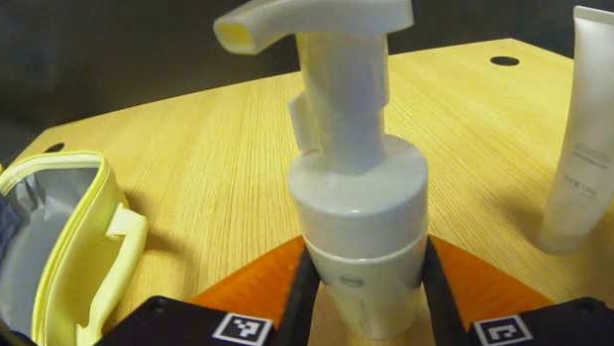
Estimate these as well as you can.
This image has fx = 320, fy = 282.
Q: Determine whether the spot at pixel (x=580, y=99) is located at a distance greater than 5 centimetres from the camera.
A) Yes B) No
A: A
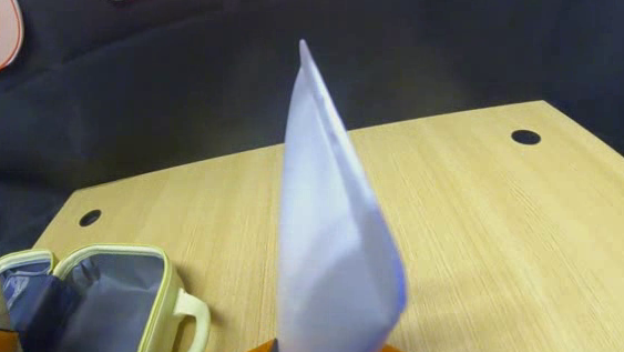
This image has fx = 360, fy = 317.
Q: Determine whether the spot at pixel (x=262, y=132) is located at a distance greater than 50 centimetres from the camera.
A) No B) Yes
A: B
